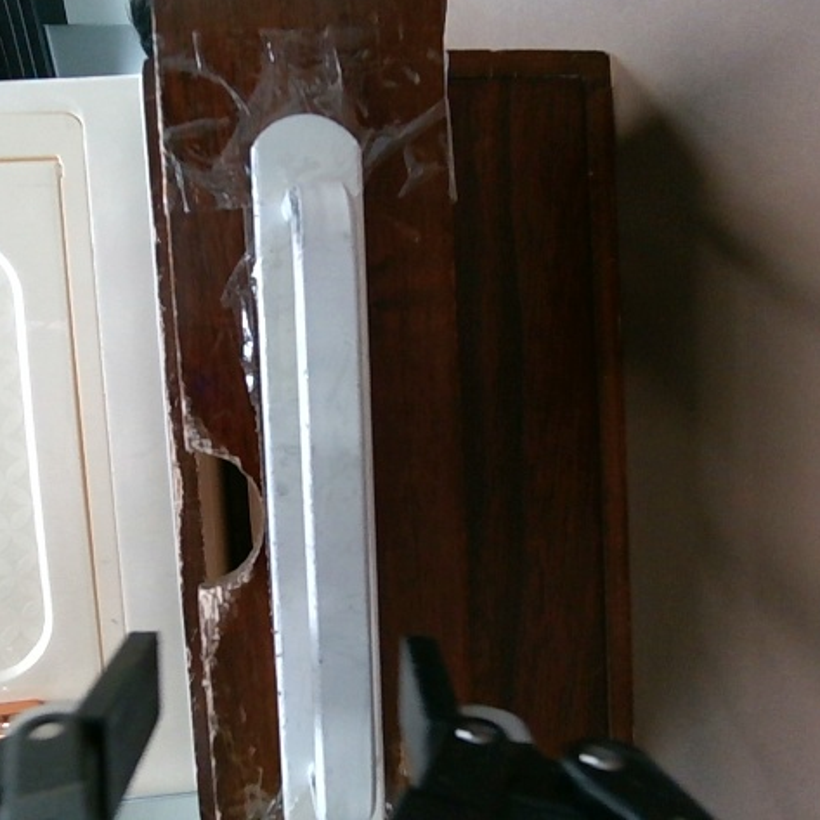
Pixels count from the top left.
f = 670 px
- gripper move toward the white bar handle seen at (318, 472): right: 1 cm, then up: 4 cm, then forward: 1 cm
